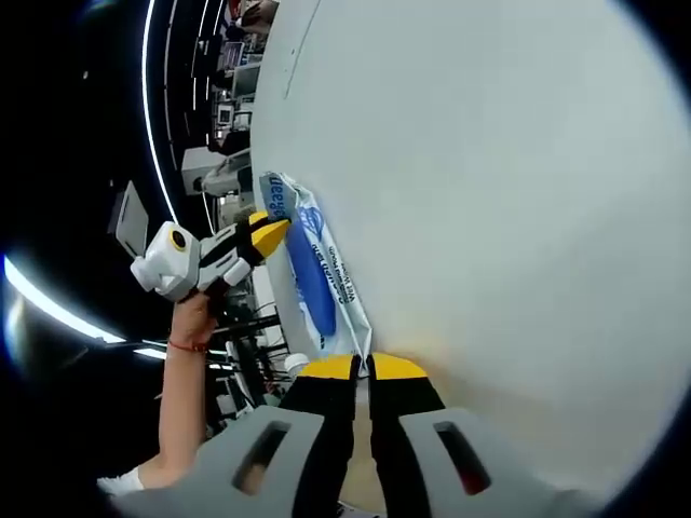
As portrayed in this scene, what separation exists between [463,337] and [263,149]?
497 millimetres

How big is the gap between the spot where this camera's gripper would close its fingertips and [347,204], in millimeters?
85

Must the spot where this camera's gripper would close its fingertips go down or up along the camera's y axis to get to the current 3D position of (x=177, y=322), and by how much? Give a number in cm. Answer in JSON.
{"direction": "down", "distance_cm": 3.4}

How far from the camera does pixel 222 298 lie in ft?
0.802

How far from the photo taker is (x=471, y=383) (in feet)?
0.221

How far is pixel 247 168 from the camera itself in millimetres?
2777

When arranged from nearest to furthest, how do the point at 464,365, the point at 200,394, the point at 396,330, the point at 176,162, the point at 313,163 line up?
the point at 464,365
the point at 396,330
the point at 313,163
the point at 200,394
the point at 176,162

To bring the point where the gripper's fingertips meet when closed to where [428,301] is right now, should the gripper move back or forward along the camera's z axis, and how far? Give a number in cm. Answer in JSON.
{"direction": "back", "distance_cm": 4.2}

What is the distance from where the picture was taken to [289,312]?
391mm

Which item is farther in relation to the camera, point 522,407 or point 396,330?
point 396,330

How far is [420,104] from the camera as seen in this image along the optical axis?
2.75 inches

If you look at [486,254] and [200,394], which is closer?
[486,254]

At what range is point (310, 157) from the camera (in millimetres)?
175

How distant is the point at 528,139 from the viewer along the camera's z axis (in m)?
0.041

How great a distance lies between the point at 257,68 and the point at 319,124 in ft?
8.012

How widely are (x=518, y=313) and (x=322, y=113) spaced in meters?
0.168

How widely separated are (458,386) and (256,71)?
2.648 meters

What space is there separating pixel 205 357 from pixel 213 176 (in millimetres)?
3541

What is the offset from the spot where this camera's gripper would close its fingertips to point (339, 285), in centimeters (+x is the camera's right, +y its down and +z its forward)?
(-2.3, -3.4, 1.3)

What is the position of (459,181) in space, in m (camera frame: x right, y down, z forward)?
(0.032, -0.022, 0.064)

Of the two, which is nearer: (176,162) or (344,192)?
(344,192)

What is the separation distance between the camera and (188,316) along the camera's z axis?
211 mm

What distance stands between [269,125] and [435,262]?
40.5 cm

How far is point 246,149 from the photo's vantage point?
2.332 m

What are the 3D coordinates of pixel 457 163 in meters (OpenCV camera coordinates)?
(0.031, -0.028, 0.064)

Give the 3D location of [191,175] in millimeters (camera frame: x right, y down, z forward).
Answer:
(-3869, -1758, 4054)

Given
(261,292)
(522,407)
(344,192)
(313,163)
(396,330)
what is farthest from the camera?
(261,292)
